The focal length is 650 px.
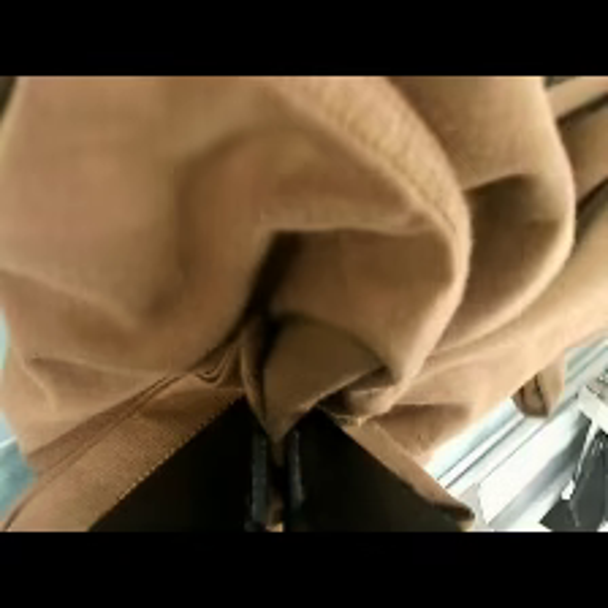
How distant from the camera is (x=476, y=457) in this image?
1.377 ft

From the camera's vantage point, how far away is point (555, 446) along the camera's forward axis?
0.53 meters

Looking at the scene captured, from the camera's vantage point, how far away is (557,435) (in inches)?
20.46

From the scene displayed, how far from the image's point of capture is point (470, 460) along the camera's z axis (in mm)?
416

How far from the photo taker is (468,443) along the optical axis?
0.40 meters
